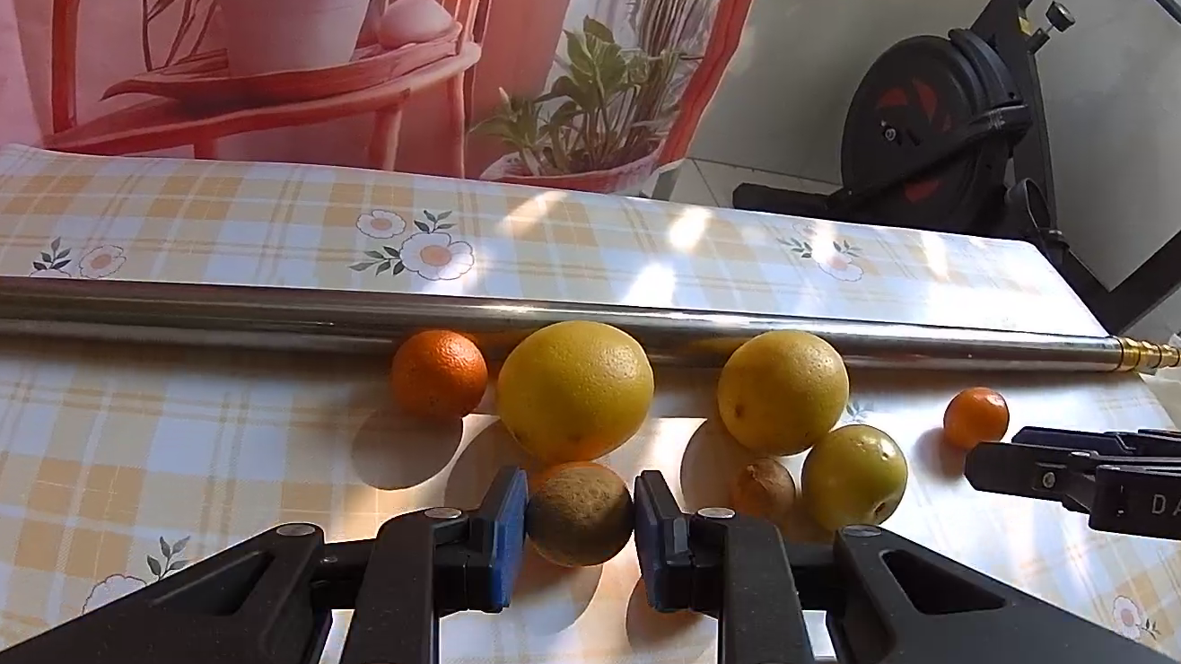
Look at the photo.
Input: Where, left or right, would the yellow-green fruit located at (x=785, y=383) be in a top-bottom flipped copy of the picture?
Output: right
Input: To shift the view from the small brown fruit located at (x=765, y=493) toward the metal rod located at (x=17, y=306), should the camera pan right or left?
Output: left
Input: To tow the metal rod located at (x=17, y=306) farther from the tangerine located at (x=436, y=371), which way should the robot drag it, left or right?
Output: left
